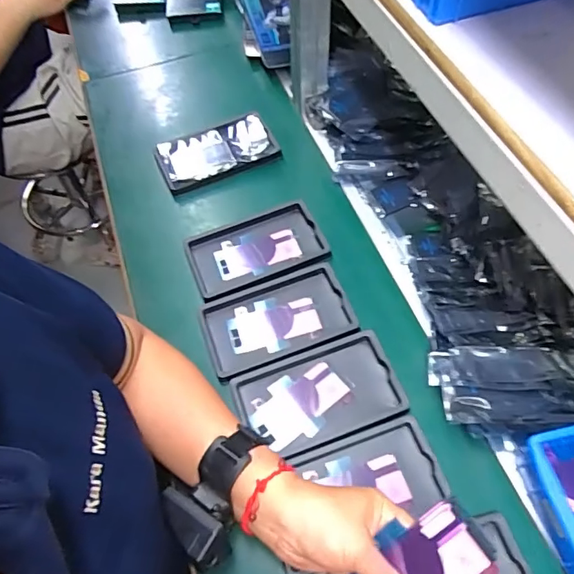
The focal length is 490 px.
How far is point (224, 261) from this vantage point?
0.58 metres

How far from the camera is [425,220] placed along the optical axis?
60.8cm

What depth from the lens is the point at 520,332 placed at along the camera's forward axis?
48.8cm

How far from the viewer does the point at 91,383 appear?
0.31m

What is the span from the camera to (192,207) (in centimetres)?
63.3

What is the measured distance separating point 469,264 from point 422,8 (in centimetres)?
26.5

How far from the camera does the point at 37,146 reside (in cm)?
101.7

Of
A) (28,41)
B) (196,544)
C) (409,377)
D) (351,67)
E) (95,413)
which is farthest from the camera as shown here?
(28,41)

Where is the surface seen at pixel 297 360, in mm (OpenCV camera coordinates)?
(11, 77, 509)

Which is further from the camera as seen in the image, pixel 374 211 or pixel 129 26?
pixel 129 26

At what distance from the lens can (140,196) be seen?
0.63m

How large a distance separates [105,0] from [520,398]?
3.059 feet

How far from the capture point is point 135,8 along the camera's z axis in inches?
33.53

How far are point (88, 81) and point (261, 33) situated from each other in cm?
27.8

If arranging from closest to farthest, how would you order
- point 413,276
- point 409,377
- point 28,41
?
point 409,377, point 413,276, point 28,41

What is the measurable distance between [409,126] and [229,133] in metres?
0.25

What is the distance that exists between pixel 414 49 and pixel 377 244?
22.8 cm

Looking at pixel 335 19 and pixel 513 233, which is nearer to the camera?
pixel 513 233

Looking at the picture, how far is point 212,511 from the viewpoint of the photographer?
1.223 ft

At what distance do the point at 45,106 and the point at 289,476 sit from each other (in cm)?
92.1

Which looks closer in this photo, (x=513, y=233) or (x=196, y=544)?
(x=196, y=544)

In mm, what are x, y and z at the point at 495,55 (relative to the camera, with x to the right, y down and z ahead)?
(182, -202, 426)

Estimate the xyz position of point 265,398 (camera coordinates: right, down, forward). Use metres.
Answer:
(-0.022, 0.113, 0.496)
